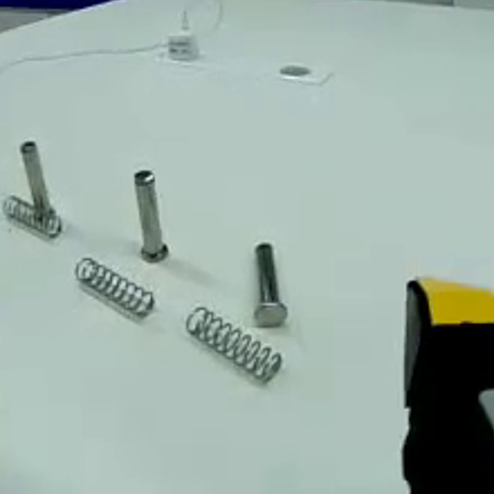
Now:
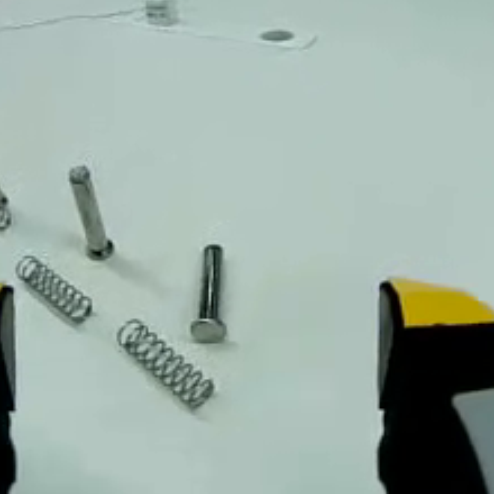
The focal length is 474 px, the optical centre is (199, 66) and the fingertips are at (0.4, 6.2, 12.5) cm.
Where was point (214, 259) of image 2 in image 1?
[265, 256]
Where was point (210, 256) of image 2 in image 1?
[262, 254]
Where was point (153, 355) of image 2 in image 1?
[222, 338]
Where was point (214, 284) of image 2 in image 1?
[269, 277]
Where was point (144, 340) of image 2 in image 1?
[212, 325]
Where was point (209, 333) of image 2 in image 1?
[274, 316]
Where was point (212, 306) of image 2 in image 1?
[271, 295]
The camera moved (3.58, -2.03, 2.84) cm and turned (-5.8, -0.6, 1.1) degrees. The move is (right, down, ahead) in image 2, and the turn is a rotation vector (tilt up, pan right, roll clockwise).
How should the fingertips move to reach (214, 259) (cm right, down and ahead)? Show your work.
In image 1: (265, 256)
Lens distortion: noticeable, but triangulation still works here
Without the rotation = (265, 256) rotated by (5.8, 0.6, -1.1) degrees = (271, 201)
Parallax in y = 201 - 259 = -58 px
Pixels from centre = 201 - 66 = 135 px
Depth = (focal length × move down - pixels from centre × move ahead) / parallax = (474 × (-2.03) - 135 × 2.84) / (-58) = (-962.22 - 383.4) / (-58) = -1345.62 / (-58) = 23.2 cm
Right of the camera ≈ 0.8 cm
Down from the camera ≈ 10.0 cm
From the fingertips = (right, down, depth) - fingertips = (0.8, 10.0, 23.2) - (0.4, 6.2, 12.5) = (0.4, 3.8, 10.7) cm
Would the fingertips close on that exact spot? no
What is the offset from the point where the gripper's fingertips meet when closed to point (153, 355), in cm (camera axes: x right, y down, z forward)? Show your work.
In image 1: (222, 338)
Lens distortion: too large to triangulate
Depth ≈ 18.9 cm
Right of the camera ≈ -2.1 cm
Down from the camera ≈ 13.4 cm
From the fingertips = (right, down, depth) - fingertips = (-2.1, 13.4, 18.9) - (0.4, 6.2, 12.5) = (-2.5, 7.2, 6.4) cm
Would the fingertips close on that exact spot? no
